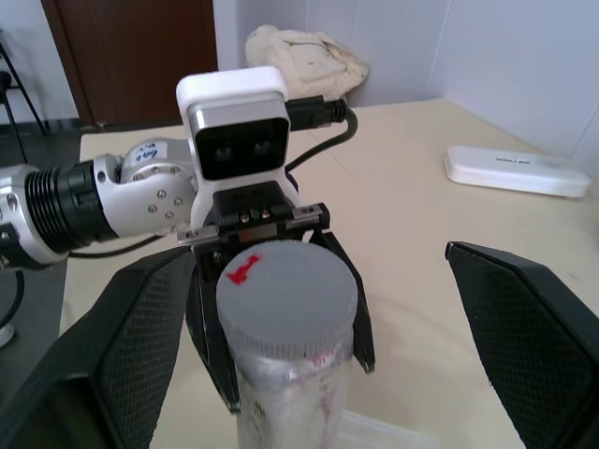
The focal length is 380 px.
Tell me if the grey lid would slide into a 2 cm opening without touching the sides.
No.

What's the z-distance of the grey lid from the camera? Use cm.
12.4 cm.

